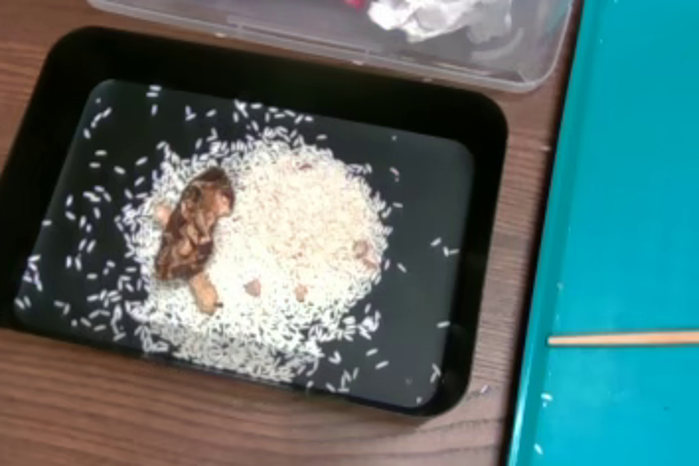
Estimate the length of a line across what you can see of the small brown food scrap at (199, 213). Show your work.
Physical size ≈ 7.1 cm
Edges: (170, 279), (219, 169)
Apparent size = sqrt((219 - 170)^2 + (279 - 169)^2) = 120 px
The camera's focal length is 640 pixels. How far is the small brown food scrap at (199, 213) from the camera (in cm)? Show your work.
Distance from the camera = focal length * physical size / apparent size = 640 * 7.1 / 120 = 37.9 cm
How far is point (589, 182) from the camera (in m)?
0.381
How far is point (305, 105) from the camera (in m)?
0.394
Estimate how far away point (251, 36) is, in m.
0.416
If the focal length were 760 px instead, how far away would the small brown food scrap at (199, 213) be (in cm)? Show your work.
Distance from the camera = focal length * physical size / apparent size = 760 * 7.1 / 120 = 45.0 cm
